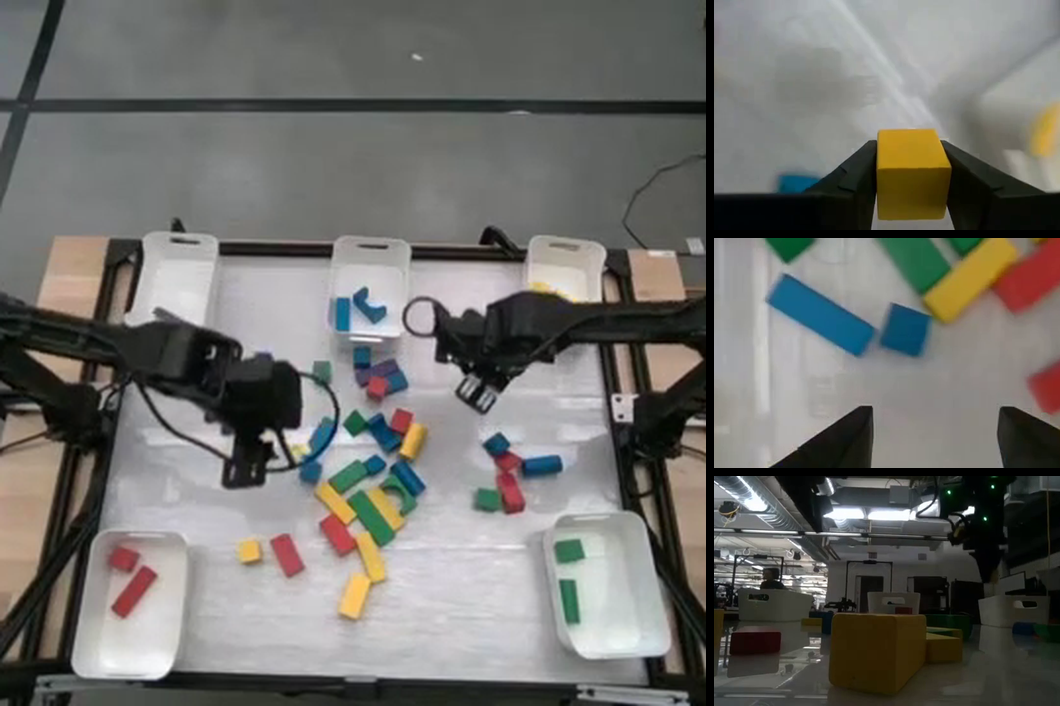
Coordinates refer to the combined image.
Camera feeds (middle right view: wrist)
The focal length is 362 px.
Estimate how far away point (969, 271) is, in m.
0.260
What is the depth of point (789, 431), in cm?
26.6
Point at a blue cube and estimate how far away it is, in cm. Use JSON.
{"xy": [904, 329], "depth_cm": 24.3}
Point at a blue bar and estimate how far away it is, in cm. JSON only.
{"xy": [821, 315], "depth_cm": 25.3}
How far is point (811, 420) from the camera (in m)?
0.267
